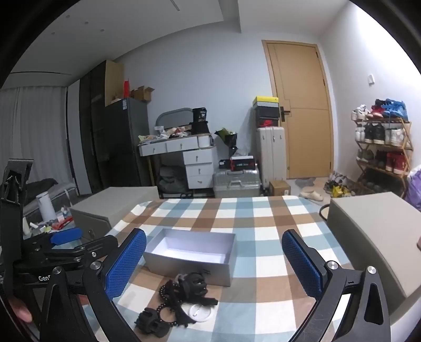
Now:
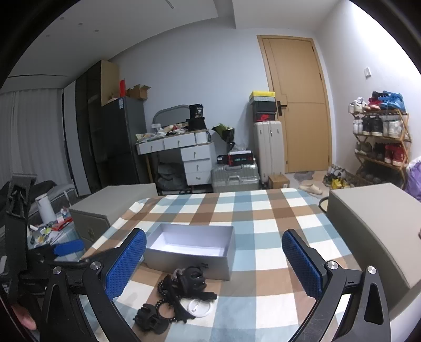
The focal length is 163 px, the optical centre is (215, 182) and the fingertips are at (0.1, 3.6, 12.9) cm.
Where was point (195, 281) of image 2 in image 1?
[196, 286]
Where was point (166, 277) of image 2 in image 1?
[168, 282]
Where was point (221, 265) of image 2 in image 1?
[223, 271]
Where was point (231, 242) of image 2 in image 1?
[233, 249]
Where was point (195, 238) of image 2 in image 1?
[196, 244]
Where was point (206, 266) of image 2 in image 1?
[208, 273]
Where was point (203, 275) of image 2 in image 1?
[204, 281]
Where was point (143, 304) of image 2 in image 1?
[145, 308]
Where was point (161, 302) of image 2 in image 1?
[162, 306]
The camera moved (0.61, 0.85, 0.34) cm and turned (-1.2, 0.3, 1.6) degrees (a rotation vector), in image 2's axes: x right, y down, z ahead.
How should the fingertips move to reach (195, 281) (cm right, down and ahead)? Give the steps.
In image 1: (196, 286)
Lens distortion: too large to triangulate
Depth by eye ≈ 23.2 cm
Right of the camera ≈ -3.3 cm
Down from the camera ≈ 16.3 cm
From the fingertips = (right, down, depth) − fingertips = (-3.3, 16.3, 23.2) − (0.1, 3.6, 12.9) = (-3.4, 12.7, 10.3) cm
Between the fingers? no
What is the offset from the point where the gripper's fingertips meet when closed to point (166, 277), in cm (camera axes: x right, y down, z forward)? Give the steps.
In image 1: (168, 282)
Lens distortion: too large to triangulate
Depth by eye ≈ 23.8 cm
Right of the camera ≈ -8.5 cm
Down from the camera ≈ 16.5 cm
From the fingertips = (right, down, depth) − fingertips = (-8.5, 16.5, 23.8) − (0.1, 3.6, 12.9) = (-8.6, 12.9, 10.9) cm
Between the fingers? no
